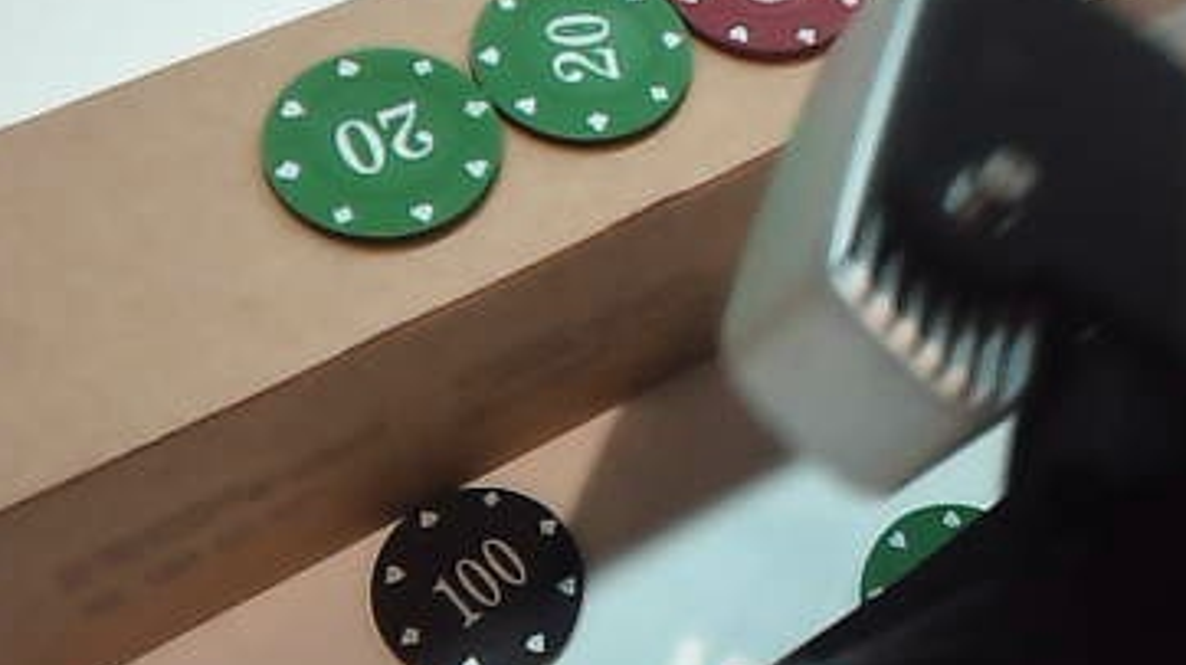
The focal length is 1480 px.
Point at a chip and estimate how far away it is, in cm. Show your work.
Pixel: (479, 571)
Endpoints: (371, 589), (581, 589)
Span in the image = 581 - 371 = 210 px
Real span ≈ 3.8 cm
Depth = focal length · real span / span in the image = 1480 · 3.8 / 210 = 26.8 cm
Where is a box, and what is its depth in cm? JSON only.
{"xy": [34, 414], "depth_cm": 21.3}
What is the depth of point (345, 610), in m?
0.271
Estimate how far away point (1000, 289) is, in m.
0.135
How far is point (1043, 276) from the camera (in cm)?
13.5
